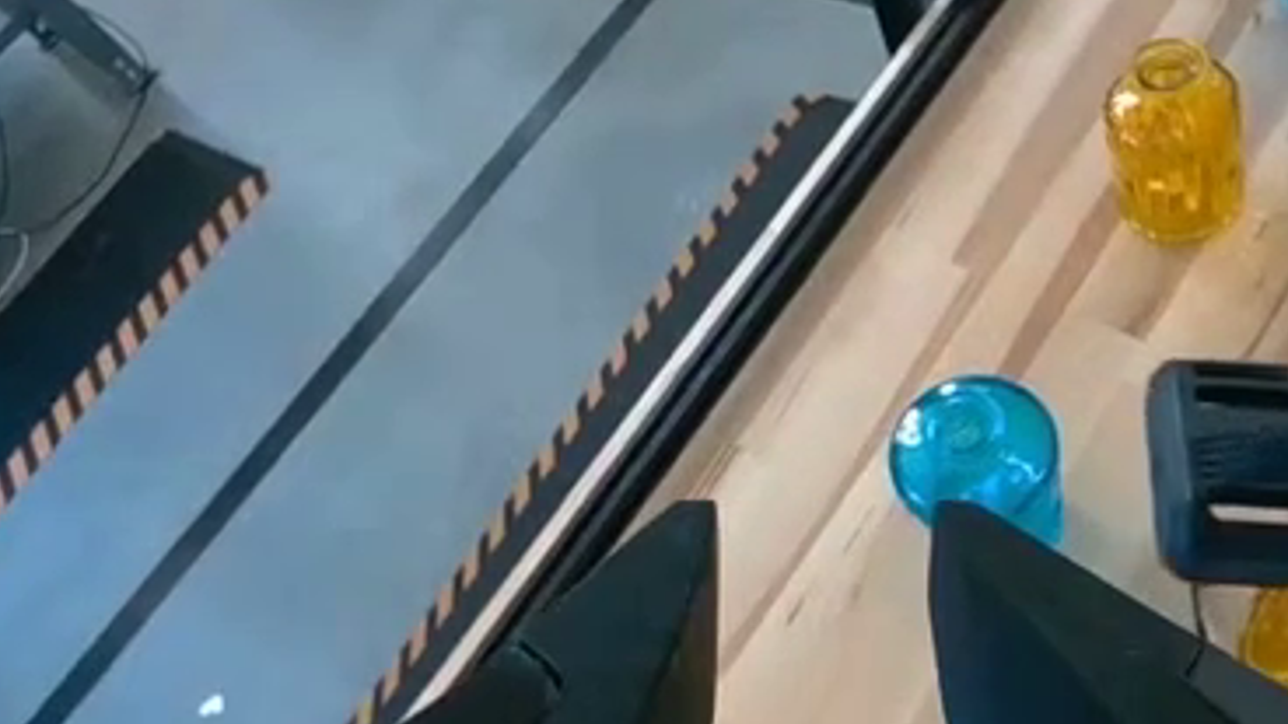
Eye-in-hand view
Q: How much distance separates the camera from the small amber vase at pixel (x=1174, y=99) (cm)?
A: About 50.8 cm.
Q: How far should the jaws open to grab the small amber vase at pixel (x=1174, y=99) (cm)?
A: About 5.9 cm.
